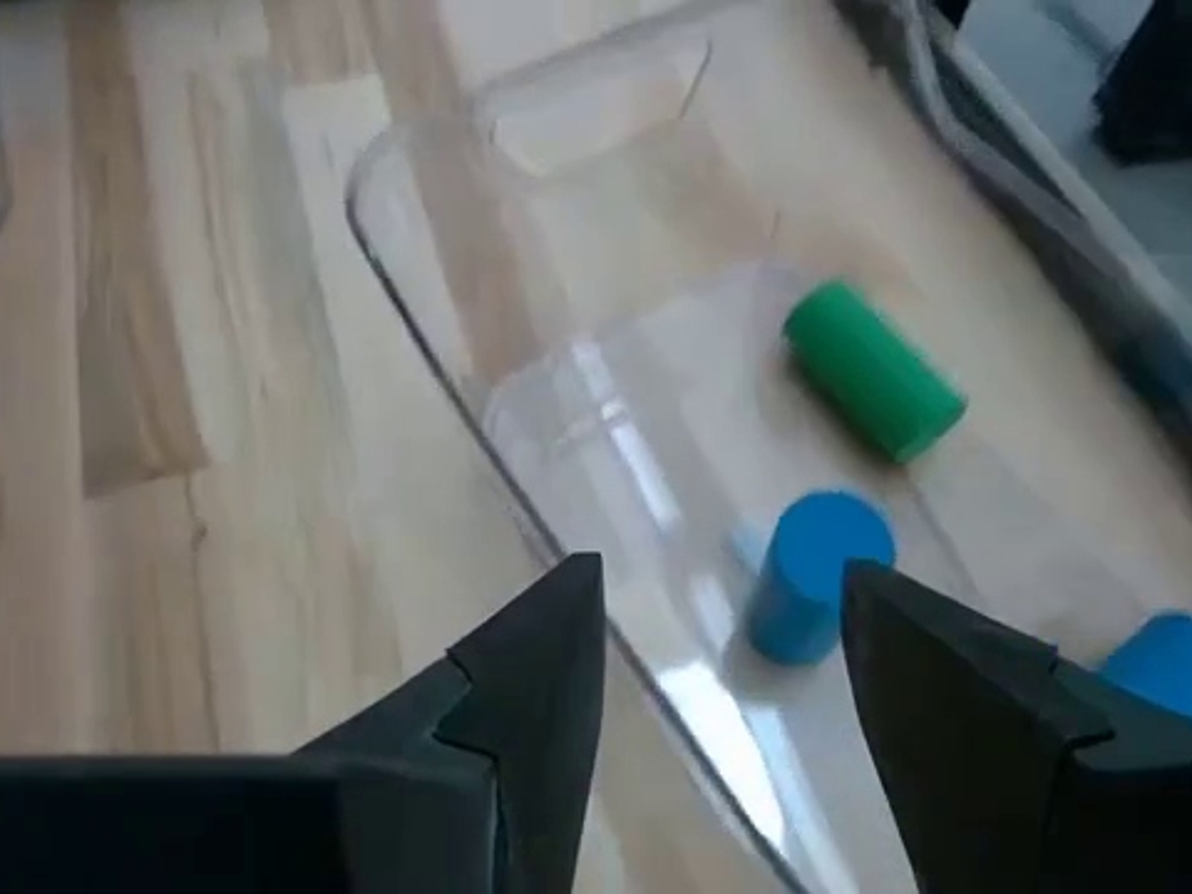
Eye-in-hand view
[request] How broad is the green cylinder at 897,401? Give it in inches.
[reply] roughly 1.2 inches
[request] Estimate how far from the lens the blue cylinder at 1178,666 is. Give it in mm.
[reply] roughly 216 millimetres
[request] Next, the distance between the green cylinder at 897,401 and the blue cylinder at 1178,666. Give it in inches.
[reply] roughly 4.2 inches
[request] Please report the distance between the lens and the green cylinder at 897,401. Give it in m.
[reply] roughly 0.259 metres
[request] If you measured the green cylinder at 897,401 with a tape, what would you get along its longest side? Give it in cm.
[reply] roughly 6.4 centimetres
